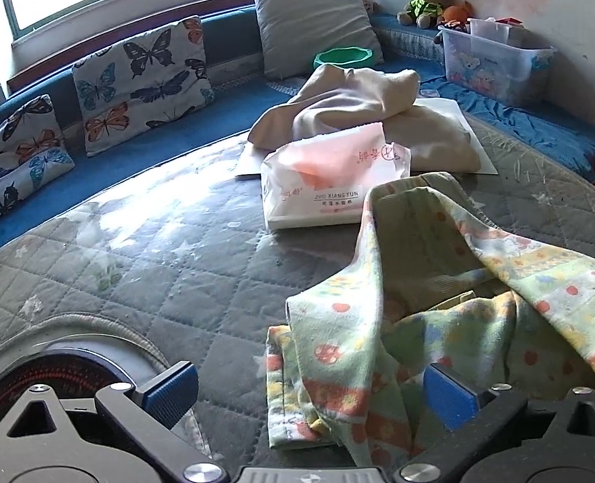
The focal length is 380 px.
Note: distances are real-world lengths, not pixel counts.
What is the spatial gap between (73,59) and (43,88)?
0.34 metres

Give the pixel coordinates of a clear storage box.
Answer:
(496, 59)

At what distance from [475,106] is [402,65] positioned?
534 millimetres

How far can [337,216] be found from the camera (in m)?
0.31

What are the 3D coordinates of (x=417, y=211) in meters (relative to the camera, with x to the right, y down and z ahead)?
(0.089, -0.023, 0.268)

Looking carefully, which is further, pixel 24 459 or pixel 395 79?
pixel 395 79

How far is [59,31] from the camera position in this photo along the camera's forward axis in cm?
167.4

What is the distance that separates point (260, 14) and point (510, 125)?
125.1 cm

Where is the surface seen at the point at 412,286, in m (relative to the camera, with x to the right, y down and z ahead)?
(0.076, 0.029, 0.237)

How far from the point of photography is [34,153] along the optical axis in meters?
1.31

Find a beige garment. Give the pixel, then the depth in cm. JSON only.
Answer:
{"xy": [360, 109], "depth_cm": 40.4}

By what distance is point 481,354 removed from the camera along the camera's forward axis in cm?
16.6

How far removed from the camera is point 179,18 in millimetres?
1714

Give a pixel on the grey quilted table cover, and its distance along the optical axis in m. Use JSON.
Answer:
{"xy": [135, 265], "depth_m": 0.326}

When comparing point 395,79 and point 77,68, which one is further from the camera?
point 77,68

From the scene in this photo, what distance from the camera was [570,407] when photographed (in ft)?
0.24

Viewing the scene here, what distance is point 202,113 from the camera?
149.8cm

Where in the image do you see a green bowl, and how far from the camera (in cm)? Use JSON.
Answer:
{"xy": [343, 56], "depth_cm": 154.3}

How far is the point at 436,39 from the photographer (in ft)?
4.67

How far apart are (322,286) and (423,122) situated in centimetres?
28.8

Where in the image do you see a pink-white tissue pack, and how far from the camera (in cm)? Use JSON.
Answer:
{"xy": [335, 179], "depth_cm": 30.4}

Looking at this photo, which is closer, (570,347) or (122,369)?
(570,347)
